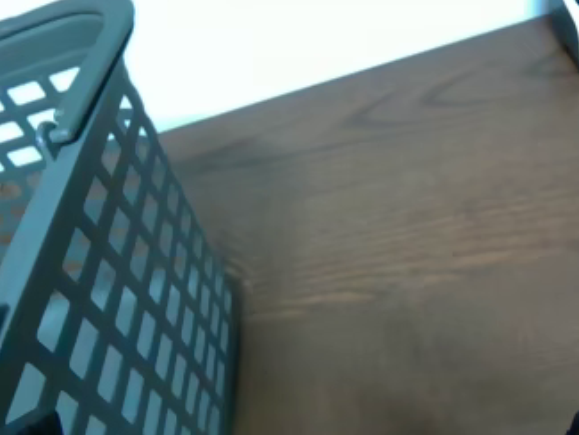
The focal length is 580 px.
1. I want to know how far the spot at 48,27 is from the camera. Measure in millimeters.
375 millimeters
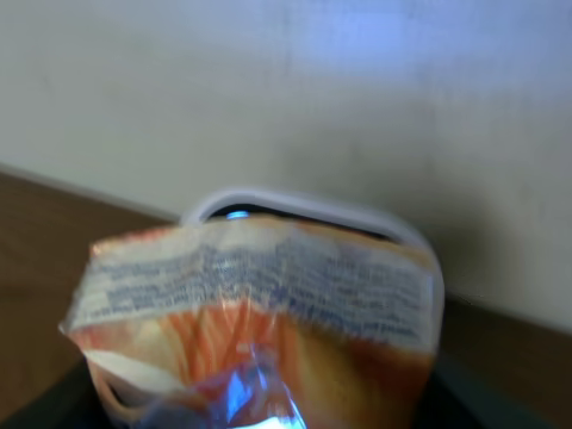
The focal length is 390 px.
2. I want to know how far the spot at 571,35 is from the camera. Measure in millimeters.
116 millimeters
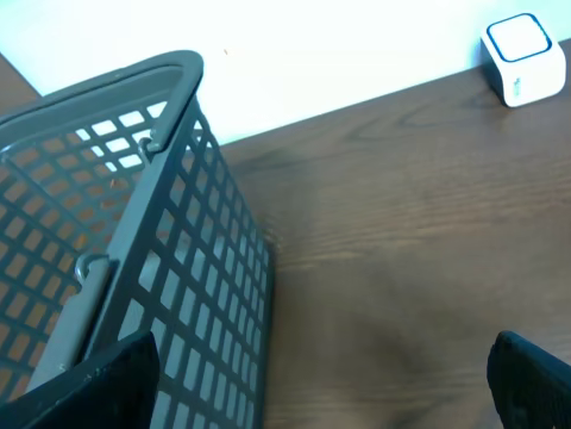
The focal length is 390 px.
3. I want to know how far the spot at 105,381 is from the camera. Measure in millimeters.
77 millimeters
